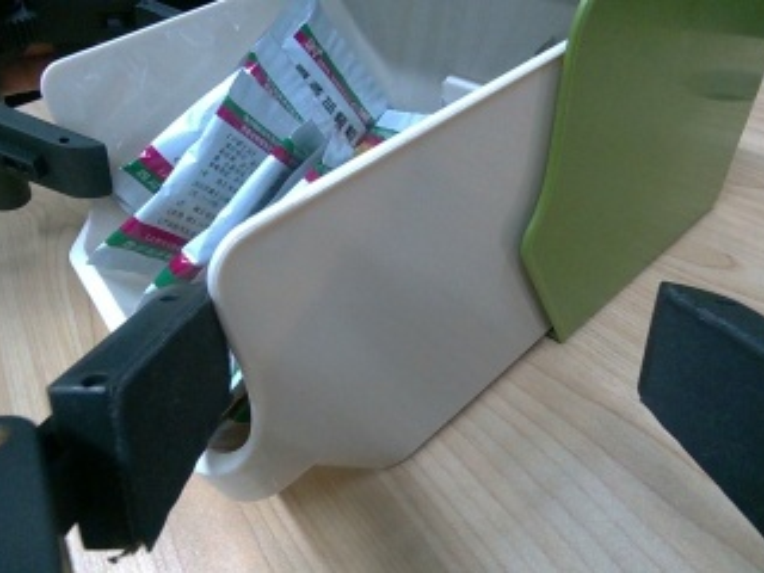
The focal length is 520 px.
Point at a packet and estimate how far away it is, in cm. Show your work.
Location: (249, 127)
Edge pixels: (132, 271), (269, 97)
Size in the image = sqrt((269 - 132)**2 + (271 - 97)**2) = 221 px
True size ~ 7.9 cm
Depth = focal length * true size / size in the image = 520 * 7.9 / 221 = 18.6 cm
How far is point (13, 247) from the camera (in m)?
0.299
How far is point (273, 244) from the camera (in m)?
0.083
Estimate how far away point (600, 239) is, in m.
0.173
